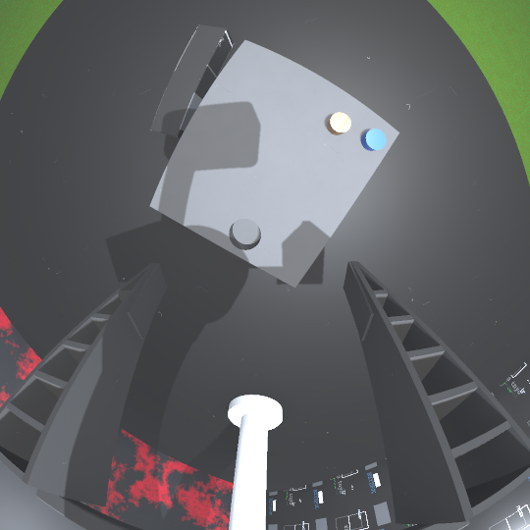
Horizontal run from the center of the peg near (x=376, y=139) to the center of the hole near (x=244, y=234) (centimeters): 13.3
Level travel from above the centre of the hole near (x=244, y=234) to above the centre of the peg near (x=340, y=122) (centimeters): 11.9
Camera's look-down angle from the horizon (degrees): 68
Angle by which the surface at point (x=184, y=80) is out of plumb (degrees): 90
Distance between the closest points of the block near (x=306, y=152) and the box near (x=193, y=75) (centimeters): 0.4
